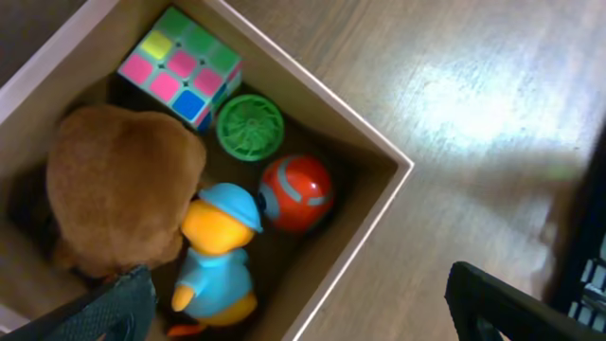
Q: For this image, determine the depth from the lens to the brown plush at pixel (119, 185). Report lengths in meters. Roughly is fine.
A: Somewhere near 0.18 meters.
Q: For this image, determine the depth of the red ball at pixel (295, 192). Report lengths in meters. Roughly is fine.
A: Somewhere near 0.23 meters.
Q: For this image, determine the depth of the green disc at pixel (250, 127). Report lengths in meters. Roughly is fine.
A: Somewhere near 0.24 meters.
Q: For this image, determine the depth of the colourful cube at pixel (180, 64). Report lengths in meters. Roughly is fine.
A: Somewhere near 0.20 meters.
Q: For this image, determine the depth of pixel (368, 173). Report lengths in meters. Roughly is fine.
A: Somewhere near 0.23 meters.
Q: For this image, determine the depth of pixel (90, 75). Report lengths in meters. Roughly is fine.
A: Somewhere near 0.19 meters.
